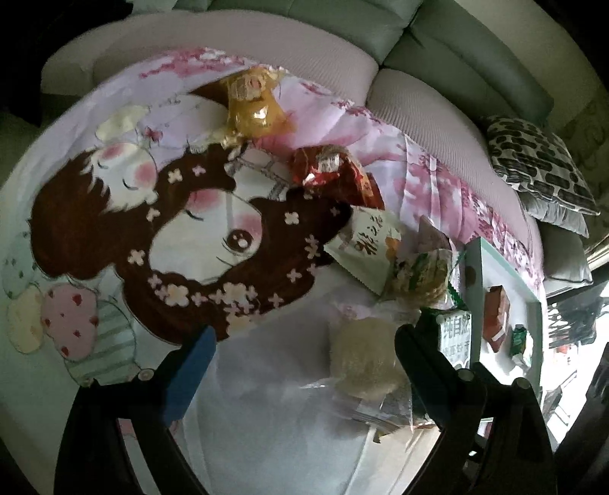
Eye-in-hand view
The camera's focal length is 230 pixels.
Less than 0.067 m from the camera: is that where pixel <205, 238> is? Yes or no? No
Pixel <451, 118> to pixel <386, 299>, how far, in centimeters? About 61.9 cm
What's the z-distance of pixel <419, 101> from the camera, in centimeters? About 43.5 cm
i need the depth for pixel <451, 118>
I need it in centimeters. About 46.3 cm
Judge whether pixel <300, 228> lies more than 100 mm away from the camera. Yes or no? Yes
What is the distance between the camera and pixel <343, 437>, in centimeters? About 14.3 cm
